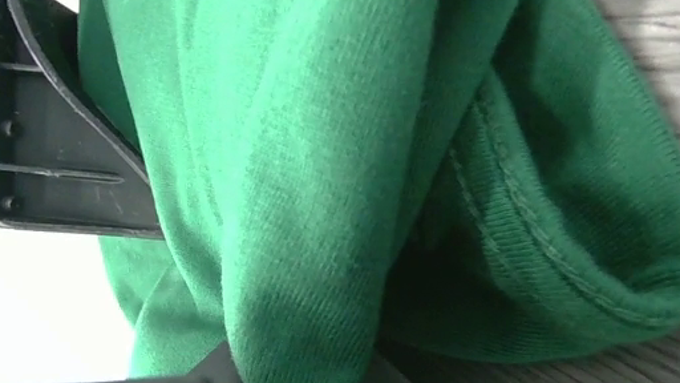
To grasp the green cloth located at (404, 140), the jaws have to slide right.
